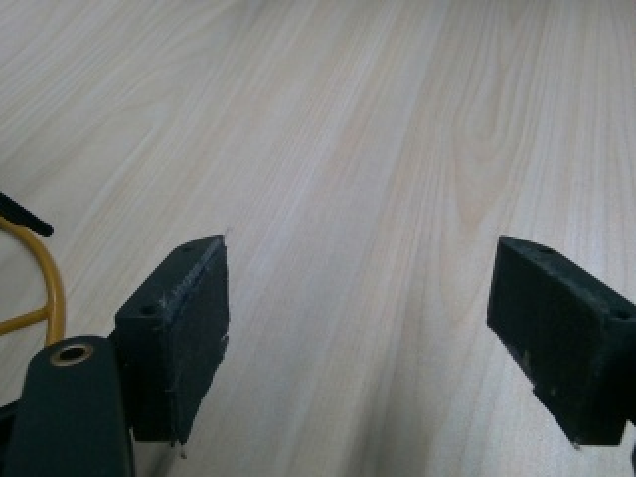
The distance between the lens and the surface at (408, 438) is 12.8 centimetres.
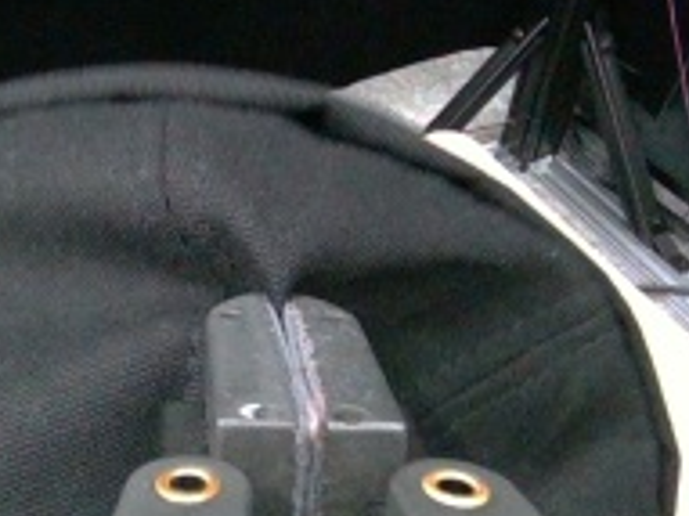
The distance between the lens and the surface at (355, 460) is 7.8 centimetres.
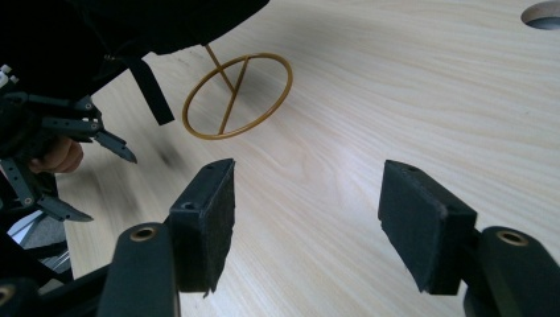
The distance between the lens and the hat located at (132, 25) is 23.7 centimetres.
